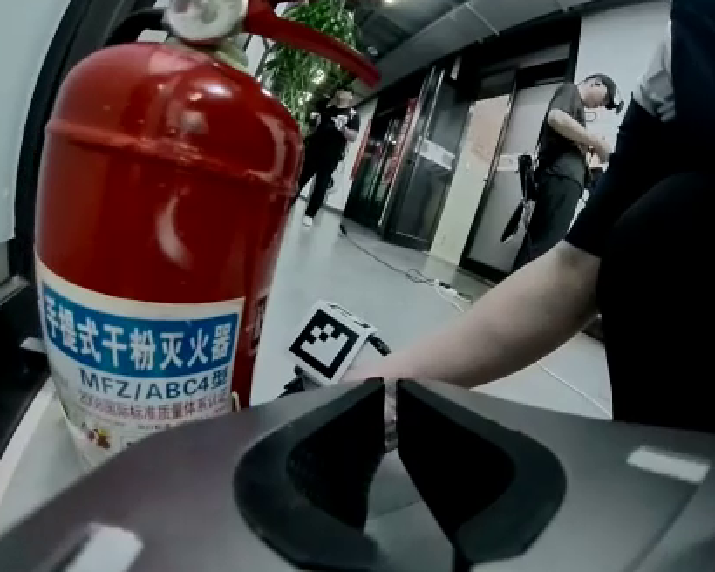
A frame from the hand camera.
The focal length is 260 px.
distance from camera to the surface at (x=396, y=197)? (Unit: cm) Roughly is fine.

roughly 344cm

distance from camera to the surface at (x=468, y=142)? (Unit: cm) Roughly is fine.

roughly 321cm

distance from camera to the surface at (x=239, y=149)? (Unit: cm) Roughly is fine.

roughly 9cm

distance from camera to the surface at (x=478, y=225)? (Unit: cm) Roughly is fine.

roughly 294cm

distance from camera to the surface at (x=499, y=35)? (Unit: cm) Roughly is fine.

roughly 220cm

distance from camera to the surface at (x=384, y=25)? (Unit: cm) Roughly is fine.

roughly 287cm

